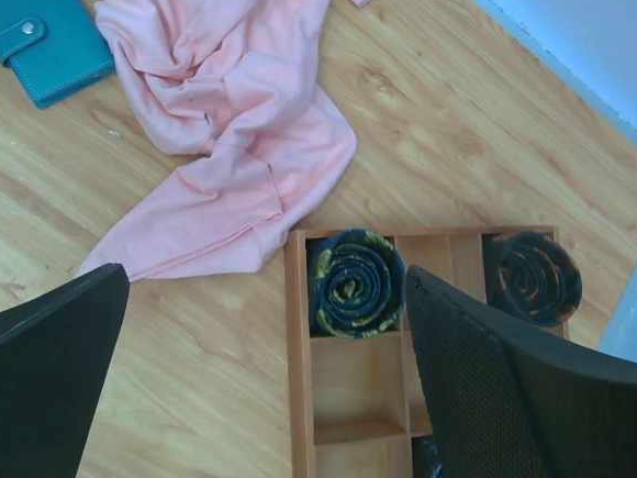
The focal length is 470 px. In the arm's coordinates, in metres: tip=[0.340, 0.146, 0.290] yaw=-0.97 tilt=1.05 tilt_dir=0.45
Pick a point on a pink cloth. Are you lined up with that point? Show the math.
Pink cloth: pixel (223, 104)
Where the gripper would land, going straight down: (194, 284)
Offset right in the image ≈ 0.016 m
Offset up in the image ≈ 0.148 m
Image right, in the arm's axes = (cos(yaw), sin(yaw)) = (cos(-0.97), sin(-0.97)) = (0.565, -0.825)
Image up, in the arm's axes = (-sin(yaw), cos(yaw)) = (0.825, 0.565)
Move = offset right · image right + offset up · image up = 0.016 · (0.565, -0.825) + 0.148 · (0.825, 0.565) = (0.131, 0.070) m
Goal = tip + move = (0.340, 0.146) + (0.131, 0.070) = (0.471, 0.216) m
Length of the move = √(0.131² + 0.070²) = 0.149 m
Lined up (within 0.02 m)? 0.149 ≥ 0.02, so no
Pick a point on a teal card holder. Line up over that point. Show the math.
Teal card holder: pixel (41, 31)
Where the gripper would land, going straight down: (194, 284)
Offset right in the image ≈ -0.131 m
Offset up in the image ≈ 0.200 m
Image right, in the arm's axes = (cos(yaw), sin(yaw)) = (cos(-0.97), sin(-0.97)) = (0.565, -0.825)
Image up, in the arm's axes = (-sin(yaw), cos(yaw)) = (0.825, 0.565)
Move = offset right · image right + offset up · image up = -0.131 · (0.565, -0.825) + 0.200 · (0.825, 0.565) = (0.091, 0.221) m
Goal = tip + move = (0.340, 0.146) + (0.091, 0.221) = (0.431, 0.367) m
Length of the move = √(0.091² + 0.221²) = 0.239 m
Lined up to begin with (within 0.02 m)? 0.239 ≥ 0.02, so no
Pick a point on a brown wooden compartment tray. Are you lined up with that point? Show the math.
Brown wooden compartment tray: pixel (298, 368)
Where the gripper would land, going straight down: (194, 284)
Offset right in the image ≈ 0.083 m
Offset up in the image ≈ -0.069 m
Image right, in the arm's axes = (cos(yaw), sin(yaw)) = (cos(-0.97), sin(-0.97)) = (0.565, -0.825)
Image up, in the arm's axes = (-sin(yaw), cos(yaw)) = (0.825, 0.565)
Move = offset right · image right + offset up · image up = 0.083 · (0.565, -0.825) + (-0.069) · (0.825, 0.565) = (-0.010, -0.107) m
Goal = tip + move = (0.340, 0.146) + (-0.010, -0.107) = (0.330, 0.039) m
Length of the move = √((-0.010)² + (-0.107)²) = 0.107 m
Lined up (within 0.02 m)? 0.107 ≥ 0.02, so no
